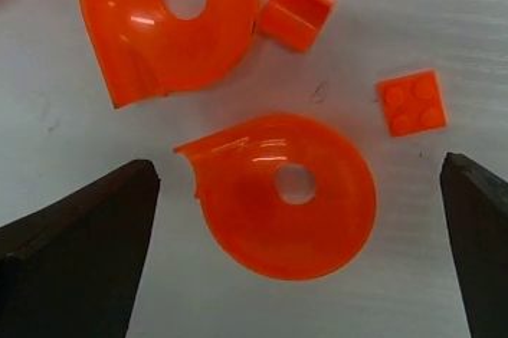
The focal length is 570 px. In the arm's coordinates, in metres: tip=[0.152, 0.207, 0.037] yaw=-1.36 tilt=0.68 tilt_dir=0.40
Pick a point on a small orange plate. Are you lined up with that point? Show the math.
Small orange plate: pixel (412, 104)
Going straight down, the gripper lands at: (306, 153)
Error right in the picture ~ 0.030 m
Error up in the picture ~ 0.015 m
Picture right, in the arm's axes = (cos(yaw), sin(yaw)) = (cos(-1.36), sin(-1.36)) = (0.209, -0.978)
Picture up, in the arm's axes = (-sin(yaw), cos(yaw)) = (0.978, 0.209)
Move = error right * picture right + error up * picture up = 0.030 * (0.209, -0.978) + 0.015 * (0.978, 0.209) = (0.021, -0.026) m
Target = tip + move = (0.152, 0.207) + (0.021, -0.026) = (0.173, 0.181) m
Distance to move = sqrt(0.021**2 + (-0.026)**2) = 0.033 m
Lined up (within 0.02 m)? 0.033 >= 0.02, so no
